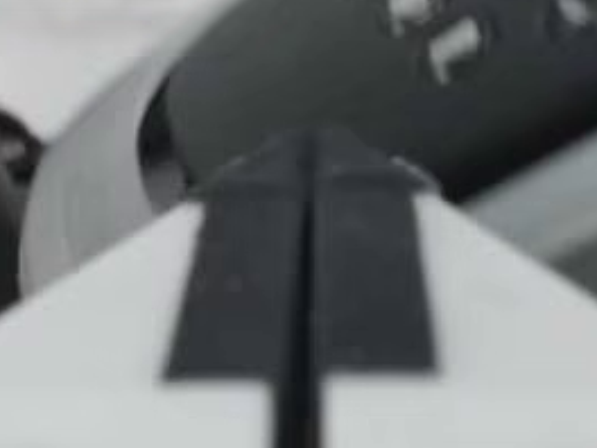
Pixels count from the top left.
- depth of point [139, 290]
Use m. Use a full sentence.
- The z-distance from the camera to point [139, 290] is 0.085 m.
- What's the z-distance of point [82, 16] from the camera, in m? Use a full sentence.
- The distance from the camera to point [82, 16] comes out to 0.920 m.
- Tell me the distance from the viewpoint to point [396, 299]. Use m. Use a full sentence.
- Seen from the camera, point [396, 299] lies at a depth of 0.083 m.
